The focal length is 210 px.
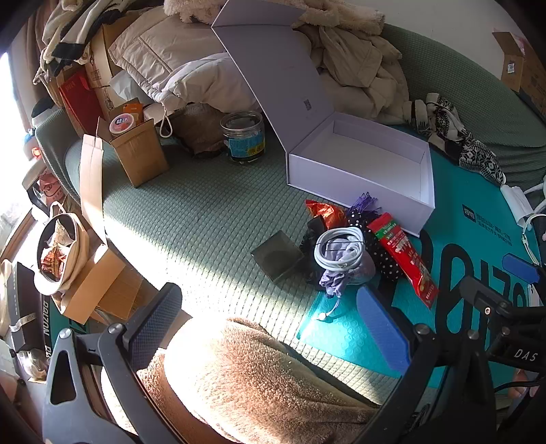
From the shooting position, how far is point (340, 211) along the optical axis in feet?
0.947

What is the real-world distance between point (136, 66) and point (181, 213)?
1.413 ft

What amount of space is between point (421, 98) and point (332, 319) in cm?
76.4

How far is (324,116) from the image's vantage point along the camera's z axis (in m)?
0.384

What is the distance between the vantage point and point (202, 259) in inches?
11.53

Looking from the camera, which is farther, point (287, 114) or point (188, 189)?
point (188, 189)

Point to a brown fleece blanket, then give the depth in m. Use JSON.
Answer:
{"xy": [246, 376], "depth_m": 0.159}

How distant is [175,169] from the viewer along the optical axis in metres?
0.438

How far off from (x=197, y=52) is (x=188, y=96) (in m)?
0.165

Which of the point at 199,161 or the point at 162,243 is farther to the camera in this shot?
the point at 199,161

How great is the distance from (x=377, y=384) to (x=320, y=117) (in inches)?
17.82

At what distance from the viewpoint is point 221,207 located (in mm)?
355

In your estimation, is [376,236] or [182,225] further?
[182,225]

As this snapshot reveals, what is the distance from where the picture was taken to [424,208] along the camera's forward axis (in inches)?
9.53

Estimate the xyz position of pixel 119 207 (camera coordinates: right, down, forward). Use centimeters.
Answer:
(-33.4, -2.9, 38.0)

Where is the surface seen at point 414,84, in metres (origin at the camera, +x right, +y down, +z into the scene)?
(0.498, -0.469, 0.478)

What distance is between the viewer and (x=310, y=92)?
1.144 ft

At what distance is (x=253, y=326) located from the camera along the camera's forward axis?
0.237 meters
